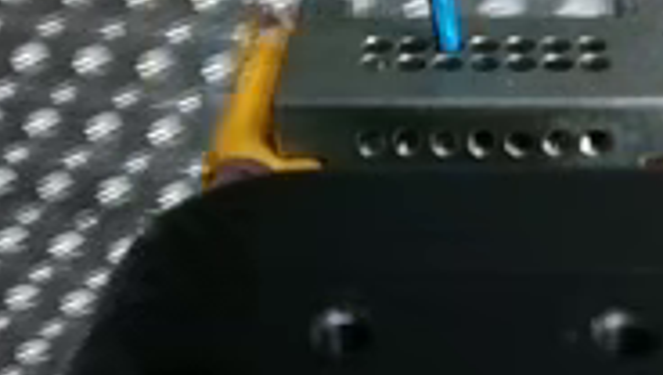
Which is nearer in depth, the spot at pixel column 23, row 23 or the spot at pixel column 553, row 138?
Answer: the spot at pixel column 553, row 138
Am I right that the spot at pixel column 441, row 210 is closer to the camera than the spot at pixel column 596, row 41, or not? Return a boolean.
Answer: true
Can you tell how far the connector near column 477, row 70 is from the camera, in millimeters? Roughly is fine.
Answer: 125 mm
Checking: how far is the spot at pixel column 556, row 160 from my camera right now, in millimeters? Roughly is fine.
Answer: 120 mm
